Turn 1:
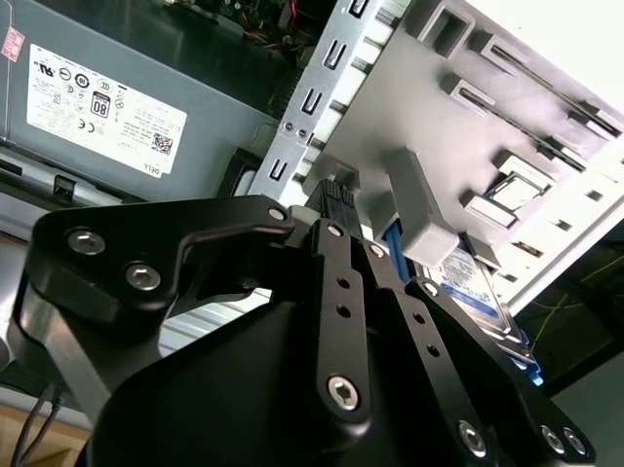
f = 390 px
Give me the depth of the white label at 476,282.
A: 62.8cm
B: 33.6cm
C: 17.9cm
B
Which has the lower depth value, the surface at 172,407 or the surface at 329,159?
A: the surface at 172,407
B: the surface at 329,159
A
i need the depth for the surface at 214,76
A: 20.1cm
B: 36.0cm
A
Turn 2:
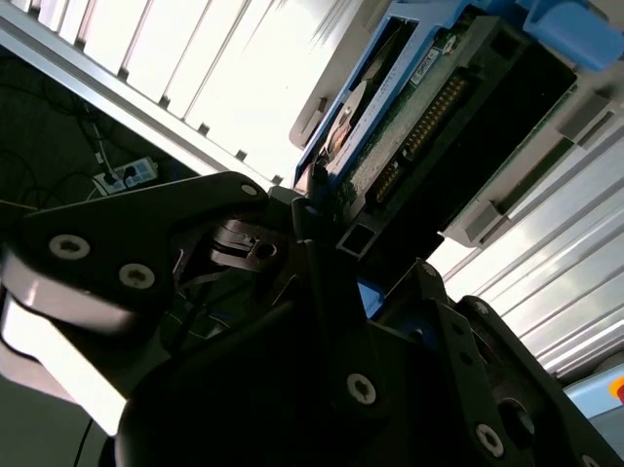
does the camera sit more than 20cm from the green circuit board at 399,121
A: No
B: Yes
A
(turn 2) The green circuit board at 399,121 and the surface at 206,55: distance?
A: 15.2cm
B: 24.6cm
B
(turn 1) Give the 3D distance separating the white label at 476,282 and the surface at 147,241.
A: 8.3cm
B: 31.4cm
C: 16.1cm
B
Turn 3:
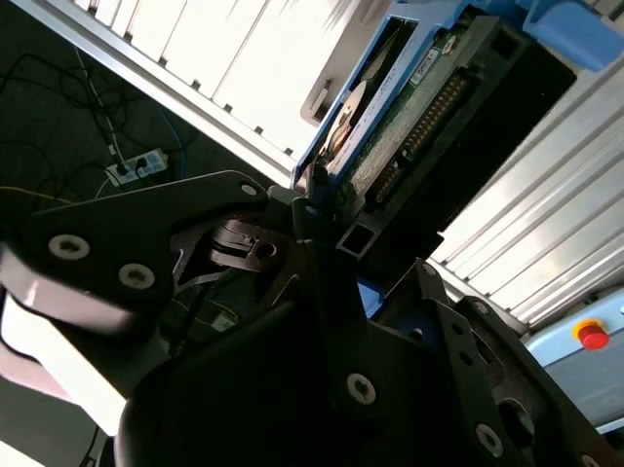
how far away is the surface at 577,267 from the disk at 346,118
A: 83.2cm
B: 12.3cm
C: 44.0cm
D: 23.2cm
C
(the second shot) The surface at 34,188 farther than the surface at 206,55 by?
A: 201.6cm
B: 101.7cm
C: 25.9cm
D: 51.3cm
B
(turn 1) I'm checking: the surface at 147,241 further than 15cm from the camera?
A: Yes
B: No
B
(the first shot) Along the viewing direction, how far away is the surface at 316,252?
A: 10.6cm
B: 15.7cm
A
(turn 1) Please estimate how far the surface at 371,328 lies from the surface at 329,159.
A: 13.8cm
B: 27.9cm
B
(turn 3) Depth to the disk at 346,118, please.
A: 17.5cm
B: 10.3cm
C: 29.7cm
A
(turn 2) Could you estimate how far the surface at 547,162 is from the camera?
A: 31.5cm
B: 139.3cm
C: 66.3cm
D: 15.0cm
A
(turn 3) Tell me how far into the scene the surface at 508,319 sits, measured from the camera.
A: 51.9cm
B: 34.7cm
A
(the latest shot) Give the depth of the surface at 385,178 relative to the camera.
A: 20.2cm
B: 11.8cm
B
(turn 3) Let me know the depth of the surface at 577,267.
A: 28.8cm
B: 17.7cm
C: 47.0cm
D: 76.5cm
C
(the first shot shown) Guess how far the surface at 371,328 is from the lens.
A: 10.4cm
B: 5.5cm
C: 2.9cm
A
